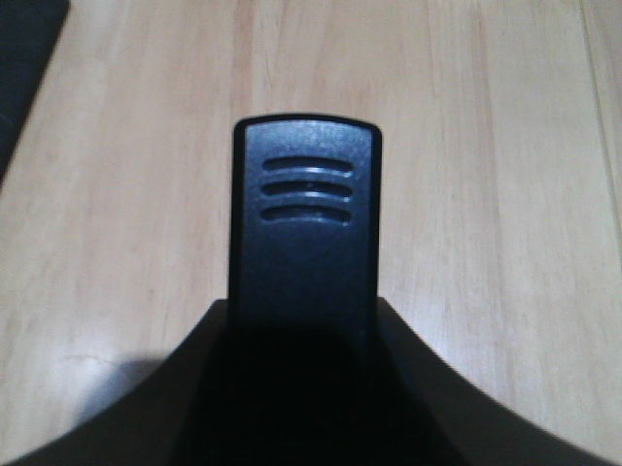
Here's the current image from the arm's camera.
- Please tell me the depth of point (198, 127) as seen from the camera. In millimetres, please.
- 224 millimetres
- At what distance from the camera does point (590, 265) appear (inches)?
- 7.4 inches
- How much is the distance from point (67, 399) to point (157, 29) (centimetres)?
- 18.0 centimetres
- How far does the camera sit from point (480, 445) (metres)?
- 0.062 metres
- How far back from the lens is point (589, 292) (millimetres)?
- 184 millimetres
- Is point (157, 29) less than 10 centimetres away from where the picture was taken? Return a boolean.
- False
